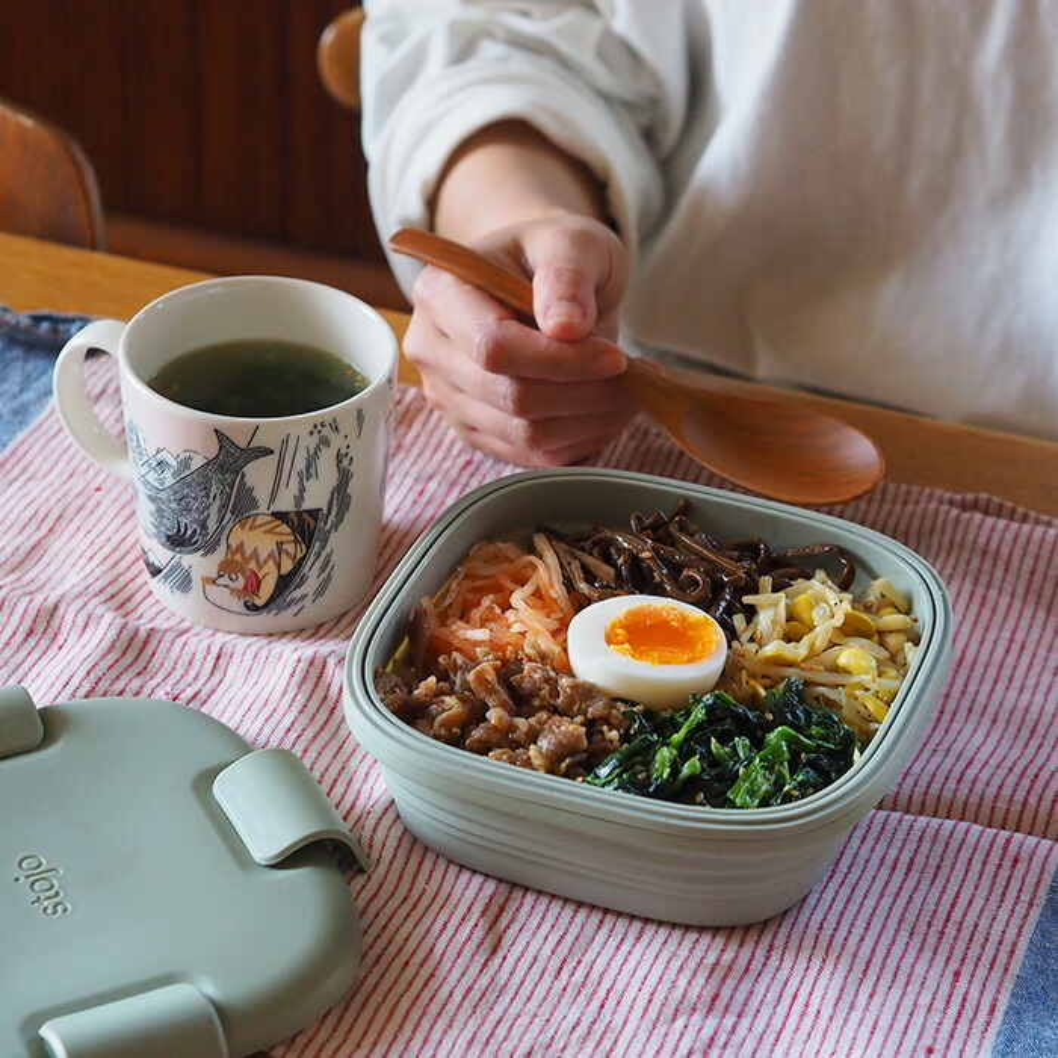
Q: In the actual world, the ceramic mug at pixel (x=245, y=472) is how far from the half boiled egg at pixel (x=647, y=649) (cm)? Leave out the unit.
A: 13
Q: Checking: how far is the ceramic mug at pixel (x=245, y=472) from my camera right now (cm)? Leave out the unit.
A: 65
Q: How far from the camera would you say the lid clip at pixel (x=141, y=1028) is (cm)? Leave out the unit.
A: 54
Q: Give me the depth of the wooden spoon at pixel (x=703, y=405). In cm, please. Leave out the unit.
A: 77
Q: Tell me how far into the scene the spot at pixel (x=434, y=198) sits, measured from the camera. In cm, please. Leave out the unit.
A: 88
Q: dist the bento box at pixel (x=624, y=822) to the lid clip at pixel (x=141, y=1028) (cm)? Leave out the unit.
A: 14
